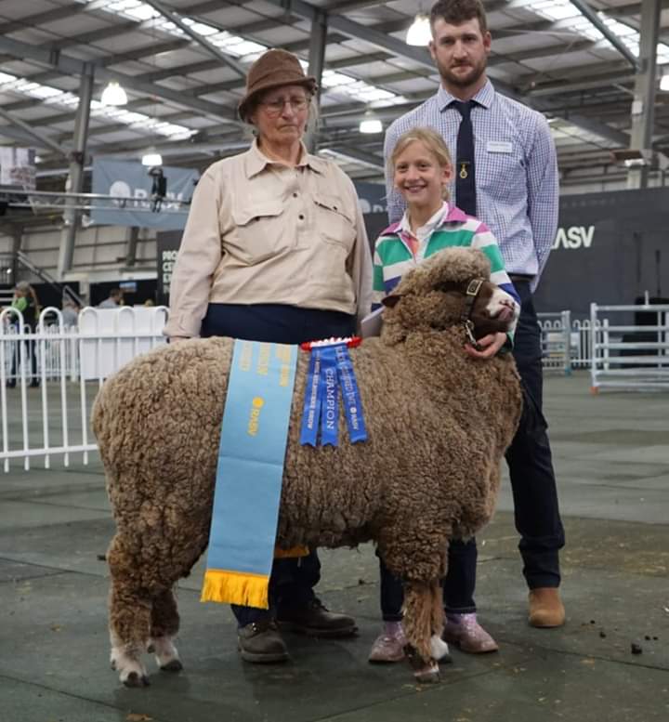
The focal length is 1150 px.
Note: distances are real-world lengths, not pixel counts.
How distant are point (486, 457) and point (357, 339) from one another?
1.77 ft

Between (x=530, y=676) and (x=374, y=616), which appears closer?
(x=530, y=676)

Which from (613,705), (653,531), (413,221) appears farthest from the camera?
(653,531)

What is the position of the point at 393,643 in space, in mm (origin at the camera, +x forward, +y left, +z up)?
(3676, -189, -904)

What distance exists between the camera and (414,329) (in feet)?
11.7

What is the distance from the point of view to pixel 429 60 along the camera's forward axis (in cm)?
2591

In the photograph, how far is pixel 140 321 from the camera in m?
10.9

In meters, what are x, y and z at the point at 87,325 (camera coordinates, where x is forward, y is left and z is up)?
(11.28, 2.42, 0.35)

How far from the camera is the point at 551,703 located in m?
3.15

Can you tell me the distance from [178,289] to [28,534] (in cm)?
295

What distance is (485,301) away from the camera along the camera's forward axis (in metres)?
3.48

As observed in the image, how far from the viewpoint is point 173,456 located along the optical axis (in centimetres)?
326

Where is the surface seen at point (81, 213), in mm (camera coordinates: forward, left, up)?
(36812, 8118, 4737)

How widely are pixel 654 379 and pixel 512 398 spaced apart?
49.8 ft

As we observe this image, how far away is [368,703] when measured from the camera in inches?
127

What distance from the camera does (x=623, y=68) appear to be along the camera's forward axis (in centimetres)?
2733

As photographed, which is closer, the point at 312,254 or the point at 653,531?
the point at 312,254

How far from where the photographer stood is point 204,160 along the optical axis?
39531mm

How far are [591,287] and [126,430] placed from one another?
65.1ft

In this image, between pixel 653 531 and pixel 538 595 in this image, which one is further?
pixel 653 531

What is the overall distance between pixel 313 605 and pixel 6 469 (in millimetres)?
5667

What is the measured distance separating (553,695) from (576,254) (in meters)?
19.8

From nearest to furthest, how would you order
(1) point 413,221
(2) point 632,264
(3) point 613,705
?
(3) point 613,705 → (1) point 413,221 → (2) point 632,264
